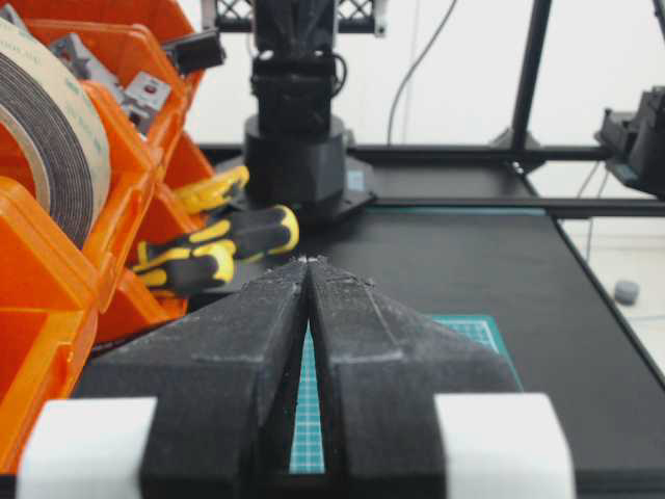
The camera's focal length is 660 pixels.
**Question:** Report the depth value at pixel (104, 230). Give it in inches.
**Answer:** The camera is 10 inches from pixel (104, 230).

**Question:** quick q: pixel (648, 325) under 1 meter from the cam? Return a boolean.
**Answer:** False

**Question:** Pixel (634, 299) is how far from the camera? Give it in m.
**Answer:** Approximately 2.07 meters.

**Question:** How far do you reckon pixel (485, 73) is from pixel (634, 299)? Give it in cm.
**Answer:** ~85 centimeters

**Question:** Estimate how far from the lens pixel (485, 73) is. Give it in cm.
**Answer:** About 205 centimeters from the camera.

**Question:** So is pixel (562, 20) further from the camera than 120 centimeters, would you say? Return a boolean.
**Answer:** True

